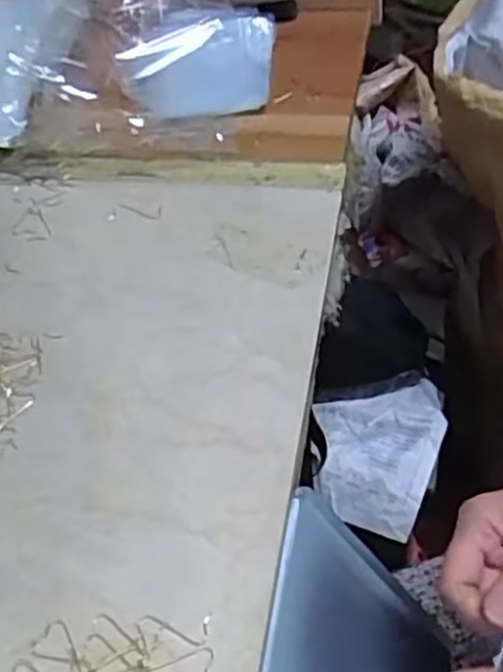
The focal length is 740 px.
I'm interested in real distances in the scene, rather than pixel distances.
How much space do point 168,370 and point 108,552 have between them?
0.120 meters

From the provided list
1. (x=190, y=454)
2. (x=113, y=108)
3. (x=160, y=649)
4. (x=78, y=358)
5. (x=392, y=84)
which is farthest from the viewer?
(x=392, y=84)

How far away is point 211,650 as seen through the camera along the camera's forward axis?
346mm

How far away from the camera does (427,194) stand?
77.3cm

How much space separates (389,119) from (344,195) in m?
0.325

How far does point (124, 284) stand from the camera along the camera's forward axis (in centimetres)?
50.0

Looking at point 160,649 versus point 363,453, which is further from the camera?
point 363,453

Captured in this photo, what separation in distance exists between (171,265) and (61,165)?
144mm

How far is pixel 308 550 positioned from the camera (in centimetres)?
39.6

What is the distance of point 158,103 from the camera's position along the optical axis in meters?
0.607

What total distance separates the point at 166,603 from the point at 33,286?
244mm

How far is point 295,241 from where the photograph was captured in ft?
1.664

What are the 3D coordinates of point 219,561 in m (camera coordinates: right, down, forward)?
(-0.017, 0.116, 0.374)

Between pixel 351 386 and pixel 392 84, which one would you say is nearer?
pixel 351 386

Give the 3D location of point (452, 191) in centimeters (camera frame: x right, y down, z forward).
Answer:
(20.3, -14.4, 75.1)

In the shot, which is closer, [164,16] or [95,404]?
[95,404]

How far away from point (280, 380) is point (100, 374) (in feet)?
0.365

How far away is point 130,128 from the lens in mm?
575

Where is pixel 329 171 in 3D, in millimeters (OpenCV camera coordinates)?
(57, -116, 545)

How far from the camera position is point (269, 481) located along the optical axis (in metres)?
0.398

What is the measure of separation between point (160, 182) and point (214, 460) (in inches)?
9.36

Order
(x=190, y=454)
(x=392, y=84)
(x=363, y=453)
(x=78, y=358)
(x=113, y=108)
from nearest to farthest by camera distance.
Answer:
(x=190, y=454) → (x=78, y=358) → (x=113, y=108) → (x=363, y=453) → (x=392, y=84)

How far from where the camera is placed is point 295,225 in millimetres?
515
